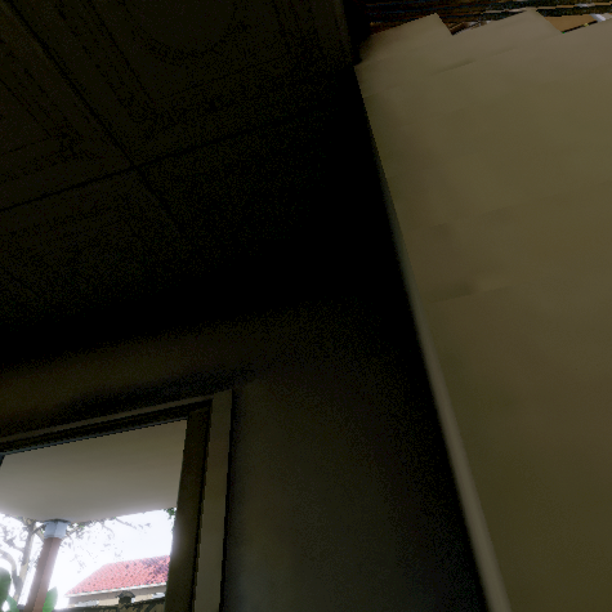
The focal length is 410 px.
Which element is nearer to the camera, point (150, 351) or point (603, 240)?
point (603, 240)

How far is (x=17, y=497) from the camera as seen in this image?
14.6ft

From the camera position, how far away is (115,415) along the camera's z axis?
84.4 inches

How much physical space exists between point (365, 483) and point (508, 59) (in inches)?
60.7

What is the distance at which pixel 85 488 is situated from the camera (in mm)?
4350

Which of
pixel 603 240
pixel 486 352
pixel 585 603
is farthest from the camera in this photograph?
pixel 603 240

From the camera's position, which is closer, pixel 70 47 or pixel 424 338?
pixel 424 338

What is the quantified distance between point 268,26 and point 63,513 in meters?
5.72

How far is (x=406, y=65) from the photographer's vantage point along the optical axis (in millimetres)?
1379

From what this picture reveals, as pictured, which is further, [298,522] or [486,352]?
[298,522]

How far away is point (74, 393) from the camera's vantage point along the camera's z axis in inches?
93.1

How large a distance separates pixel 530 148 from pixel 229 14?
41.4 inches

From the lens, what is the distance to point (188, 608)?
156 cm

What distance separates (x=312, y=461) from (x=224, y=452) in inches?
15.7

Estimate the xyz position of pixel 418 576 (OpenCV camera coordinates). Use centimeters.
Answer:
(38, 91, 139)

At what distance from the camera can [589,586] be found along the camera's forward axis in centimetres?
51

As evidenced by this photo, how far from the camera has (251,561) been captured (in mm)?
1584

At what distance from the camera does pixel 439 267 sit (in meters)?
0.86

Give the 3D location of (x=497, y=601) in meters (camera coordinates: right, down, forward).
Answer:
(0.33, 0.51, 0.71)

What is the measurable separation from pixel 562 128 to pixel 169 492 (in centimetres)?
495

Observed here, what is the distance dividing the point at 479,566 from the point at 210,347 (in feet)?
5.27

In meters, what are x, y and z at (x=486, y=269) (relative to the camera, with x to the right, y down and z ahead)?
(0.37, -0.07, 0.82)

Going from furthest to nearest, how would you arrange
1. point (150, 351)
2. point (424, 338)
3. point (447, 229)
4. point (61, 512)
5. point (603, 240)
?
1. point (61, 512)
2. point (150, 351)
3. point (424, 338)
4. point (447, 229)
5. point (603, 240)
